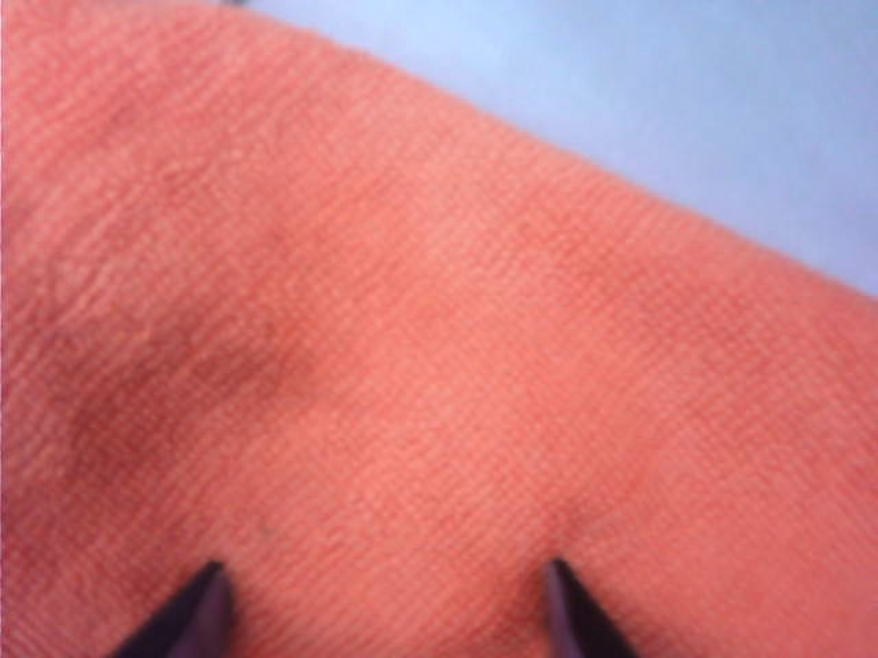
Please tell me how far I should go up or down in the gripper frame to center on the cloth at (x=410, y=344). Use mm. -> up by 25 mm
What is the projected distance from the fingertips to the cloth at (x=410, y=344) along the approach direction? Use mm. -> 25 mm
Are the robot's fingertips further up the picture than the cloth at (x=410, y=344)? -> no
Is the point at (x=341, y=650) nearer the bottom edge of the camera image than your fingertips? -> yes
